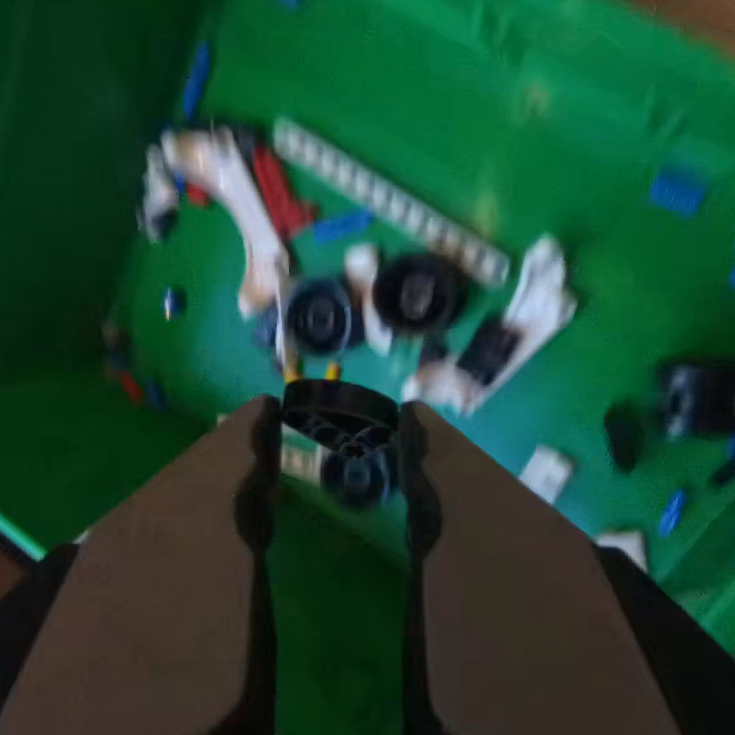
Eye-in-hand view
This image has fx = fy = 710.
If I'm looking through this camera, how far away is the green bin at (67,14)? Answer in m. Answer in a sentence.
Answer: Looking through the camera, the green bin at (67,14) is about 0.243 m away.
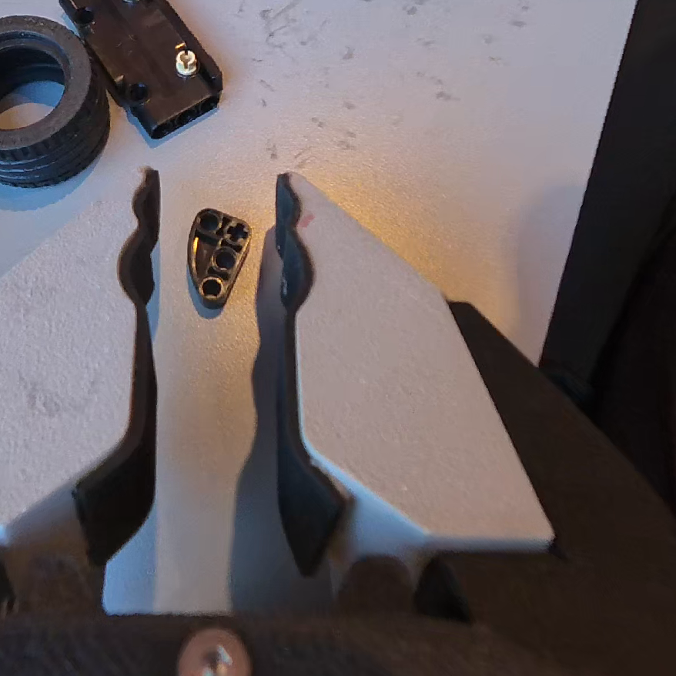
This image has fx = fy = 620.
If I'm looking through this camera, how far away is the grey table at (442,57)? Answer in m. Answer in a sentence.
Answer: Looking through the camera, the grey table at (442,57) is about 0.184 m away.
